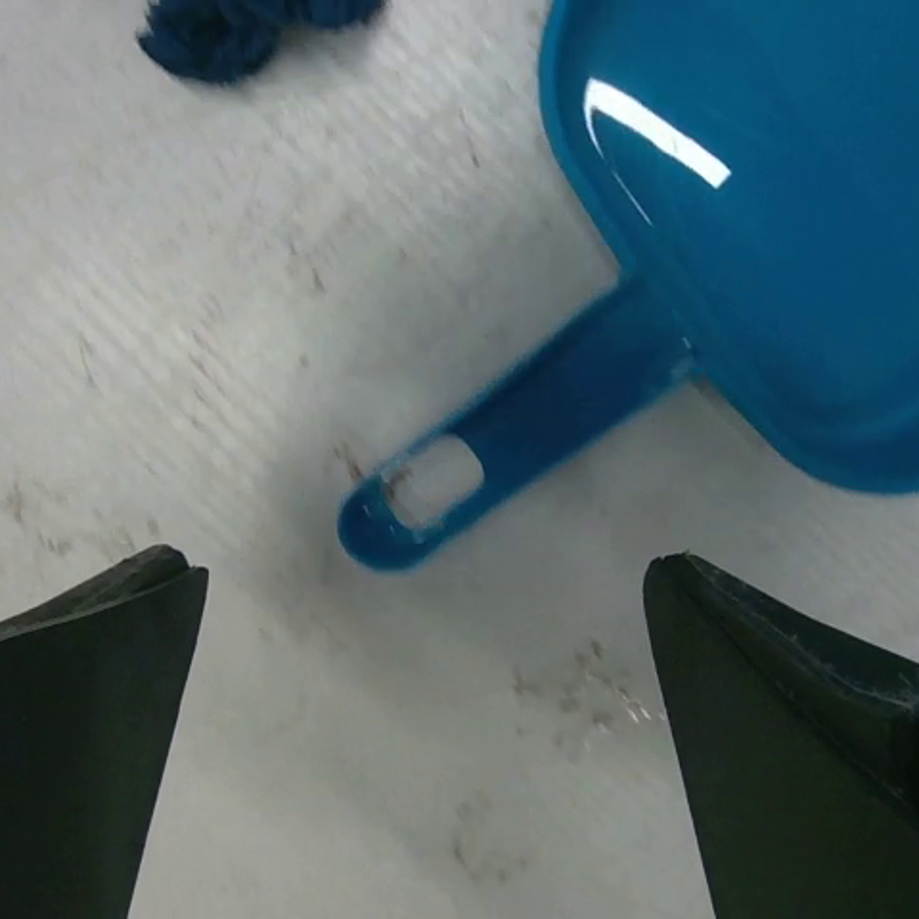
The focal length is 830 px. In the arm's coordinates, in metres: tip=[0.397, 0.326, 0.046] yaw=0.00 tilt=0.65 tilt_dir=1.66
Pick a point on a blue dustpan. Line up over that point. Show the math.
Blue dustpan: at (895, 213)
Where the gripper would land: (431, 510)
Gap right in the picture ≈ 0.088 m
Gap up in the picture ≈ 0.062 m
Picture right, in the arm's axes = (cos(yaw), sin(yaw)) = (cos(0.00), sin(0.00)) = (1.000, 0.000)
Picture up, in the arm's axes = (-sin(yaw), cos(yaw)) = (0.000, 1.000)
Move = gap right · picture right + gap up · picture up = 0.088 · (1.000, 0.000) + 0.062 · (0.000, 1.000) = (0.088, 0.062) m
New position = tip + move = (0.397, 0.326) + (0.088, 0.062) = (0.485, 0.388) m
Distance to move = √(0.088² + 0.062²) = 0.108 m
Already lined up (within 0.02 m)? 0.108 ≥ 0.02, so no
